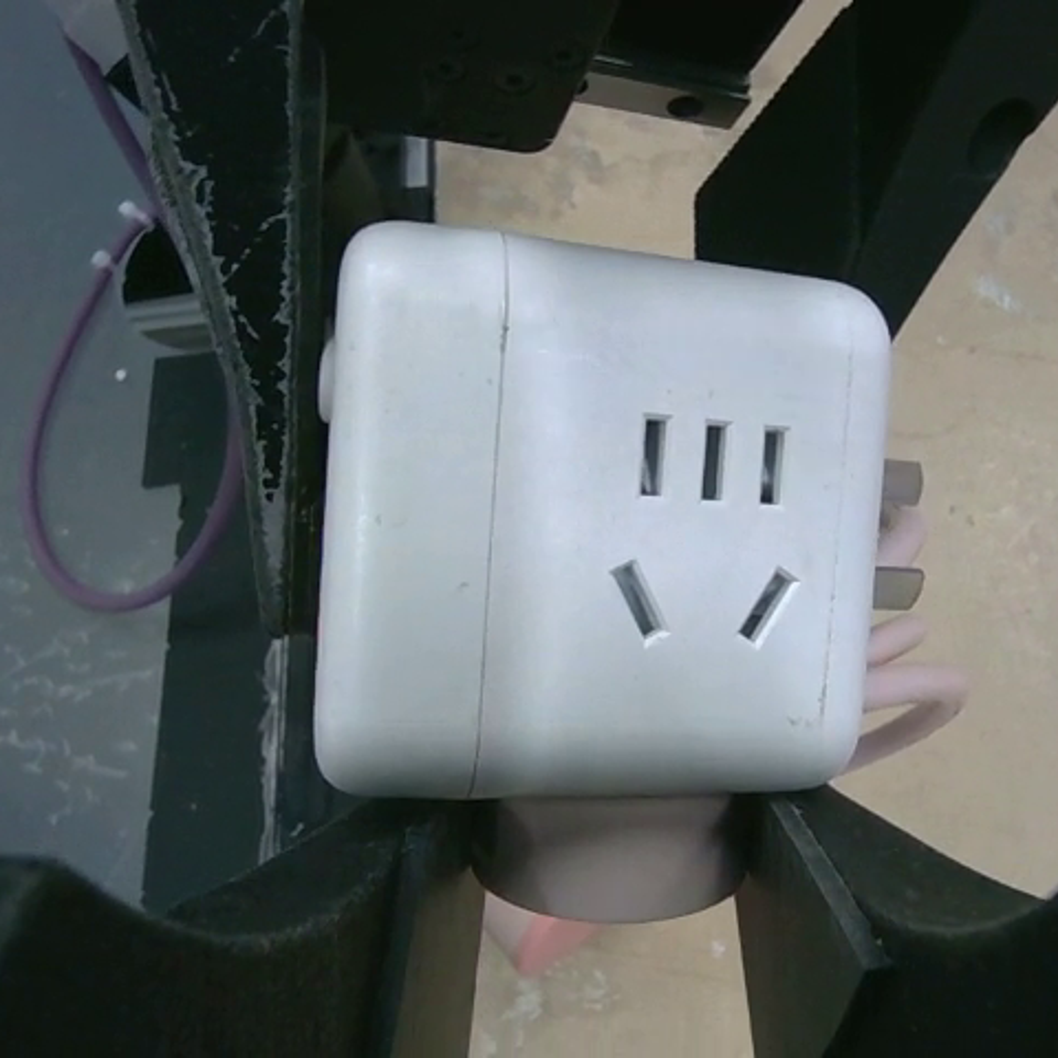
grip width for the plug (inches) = 2.2
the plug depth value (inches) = 3.6
